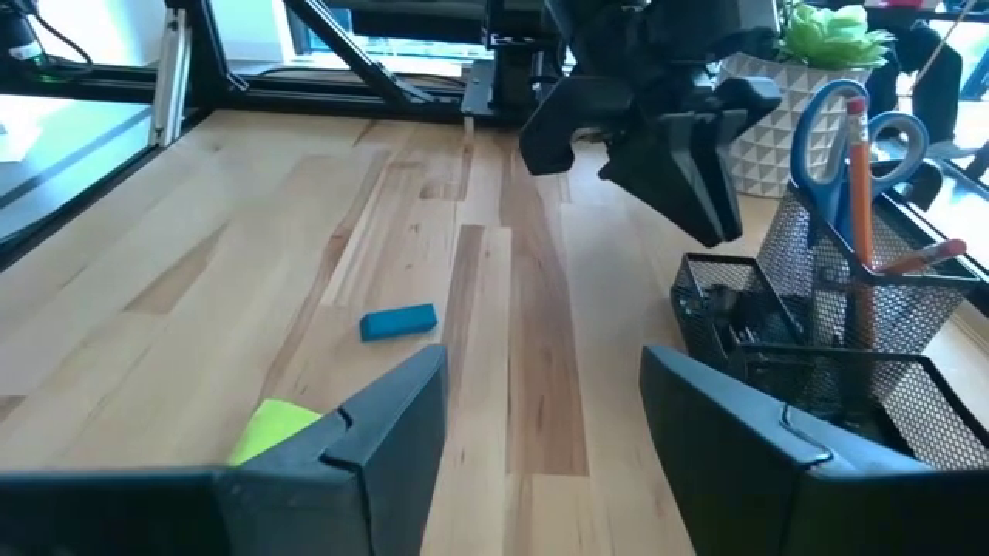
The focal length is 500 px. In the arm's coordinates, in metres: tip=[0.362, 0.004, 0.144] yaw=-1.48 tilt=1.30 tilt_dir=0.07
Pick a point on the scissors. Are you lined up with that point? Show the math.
Scissors: at (829, 192)
Spot straight below the gripper: below the image
Gap right in the image ≈ 0.175 m
Gap up in the image ≈ 0.180 m
Image right, in the arm's axes = (cos(yaw), sin(yaw)) = (cos(-1.48), sin(-1.48)) = (0.091, -0.996)
Image up, in the arm's axes = (-sin(yaw), cos(yaw)) = (0.996, 0.091)
Move = gap right · image right + gap up · image up = 0.175 · (0.091, -0.996) + 0.180 · (0.996, 0.091) = (0.195, -0.158) m
New position = tip + move = (0.362, 0.004) + (0.195, -0.158) = (0.557, -0.154) m
Length of the move = √(0.195² + (-0.158)²) = 0.251 m
Lined up (within 0.02 m)? 0.251 ≥ 0.02, so no
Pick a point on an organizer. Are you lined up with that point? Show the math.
Organizer: at (819, 277)
Spot straight below the gripper: below the image
Gap right in the image ≈ 0.170 m
Gap up in the image ≈ 0.149 m
Image right, in the arm's axes = (cos(yaw), sin(yaw)) = (cos(-1.48), sin(-1.48)) = (0.091, -0.996)
Image up, in the arm's axes = (-sin(yaw), cos(yaw)) = (0.996, 0.091)
Move = gap right · image right + gap up · image up = 0.170 · (0.091, -0.996) + 0.149 · (0.996, 0.091) = (0.164, -0.156) m
New position = tip + move = (0.362, 0.004) + (0.164, -0.156) = (0.526, -0.152) m
Length of the move = √(0.164² + (-0.156)²) = 0.226 m
Lined up (within 0.02 m)? 0.226 ≥ 0.02, so no
